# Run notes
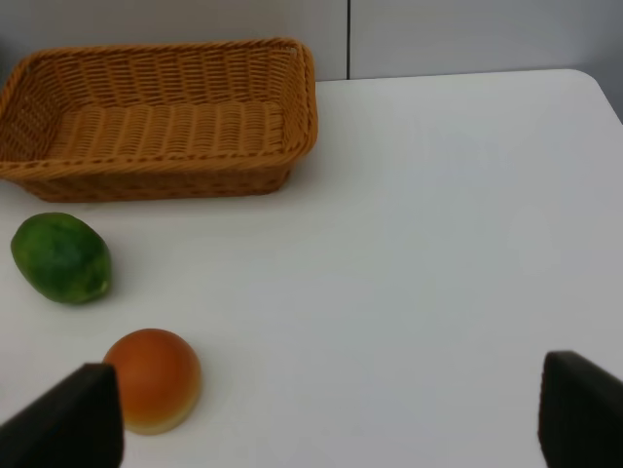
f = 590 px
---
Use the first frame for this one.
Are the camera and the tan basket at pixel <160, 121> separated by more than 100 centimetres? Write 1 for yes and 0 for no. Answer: 0
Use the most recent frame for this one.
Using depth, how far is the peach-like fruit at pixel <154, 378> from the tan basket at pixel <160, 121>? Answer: 34.4 centimetres.
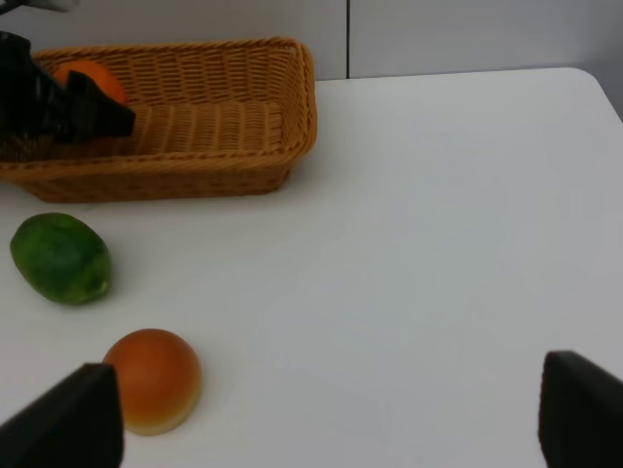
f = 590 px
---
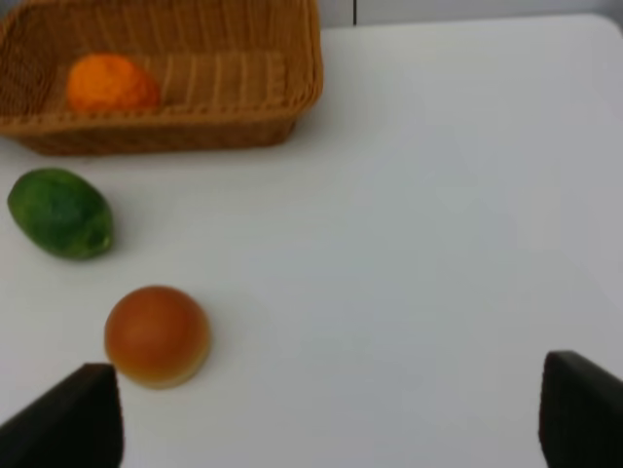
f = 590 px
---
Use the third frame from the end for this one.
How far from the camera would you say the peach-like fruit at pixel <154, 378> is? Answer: 37.6 centimetres.
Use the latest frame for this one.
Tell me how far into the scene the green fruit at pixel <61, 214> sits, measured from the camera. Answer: 42.3 centimetres.
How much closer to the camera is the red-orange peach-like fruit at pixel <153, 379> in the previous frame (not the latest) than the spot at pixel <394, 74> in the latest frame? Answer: 21.7 centimetres.
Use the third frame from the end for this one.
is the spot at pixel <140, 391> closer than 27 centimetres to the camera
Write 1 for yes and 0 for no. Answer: 0
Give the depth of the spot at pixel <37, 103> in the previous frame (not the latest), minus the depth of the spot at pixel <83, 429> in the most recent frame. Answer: 32.7 centimetres.
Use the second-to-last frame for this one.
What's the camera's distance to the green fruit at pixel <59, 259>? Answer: 43.8 centimetres.
